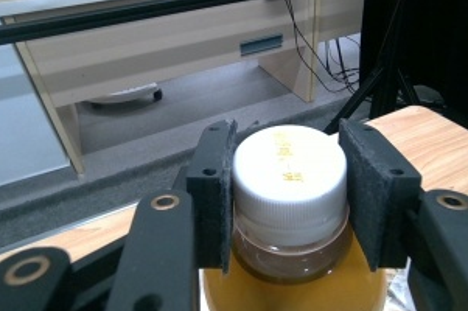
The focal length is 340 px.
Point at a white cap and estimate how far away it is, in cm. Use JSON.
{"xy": [289, 159], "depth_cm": 8.9}
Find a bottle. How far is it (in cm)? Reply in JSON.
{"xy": [299, 272], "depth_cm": 8.4}
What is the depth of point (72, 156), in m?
1.389
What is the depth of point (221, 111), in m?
1.776
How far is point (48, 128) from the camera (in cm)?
128.3
